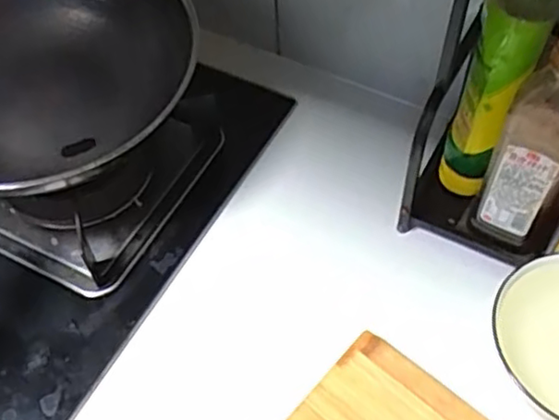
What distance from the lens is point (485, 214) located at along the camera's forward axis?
23.55 inches

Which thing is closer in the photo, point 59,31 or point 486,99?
point 486,99

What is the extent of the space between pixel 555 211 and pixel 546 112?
0.311 ft

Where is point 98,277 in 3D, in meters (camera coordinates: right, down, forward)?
(-0.171, 0.064, 0.631)

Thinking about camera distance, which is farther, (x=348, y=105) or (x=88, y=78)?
(x=348, y=105)

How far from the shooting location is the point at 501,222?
59.4cm

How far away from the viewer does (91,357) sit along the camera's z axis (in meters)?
0.586

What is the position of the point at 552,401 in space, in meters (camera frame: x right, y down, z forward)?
(0.221, 0.154, 0.533)

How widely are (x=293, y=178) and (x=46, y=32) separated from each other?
29.7 centimetres

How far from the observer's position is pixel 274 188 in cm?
71.0

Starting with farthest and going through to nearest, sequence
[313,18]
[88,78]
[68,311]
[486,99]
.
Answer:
[313,18] → [88,78] → [68,311] → [486,99]

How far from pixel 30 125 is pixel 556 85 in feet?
1.577

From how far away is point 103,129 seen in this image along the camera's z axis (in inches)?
25.81

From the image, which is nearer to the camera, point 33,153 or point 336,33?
point 33,153

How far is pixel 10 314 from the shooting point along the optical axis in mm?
619

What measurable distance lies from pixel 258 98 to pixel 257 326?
9.99 inches

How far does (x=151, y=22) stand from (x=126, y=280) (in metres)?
0.258

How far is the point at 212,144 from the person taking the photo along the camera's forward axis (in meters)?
0.716

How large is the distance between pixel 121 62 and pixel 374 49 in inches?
11.03

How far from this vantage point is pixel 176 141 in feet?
2.305

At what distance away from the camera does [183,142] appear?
707 millimetres

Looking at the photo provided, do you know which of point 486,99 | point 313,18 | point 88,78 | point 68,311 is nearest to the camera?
point 486,99

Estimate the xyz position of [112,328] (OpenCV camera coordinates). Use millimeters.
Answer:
(-150, 107, 602)
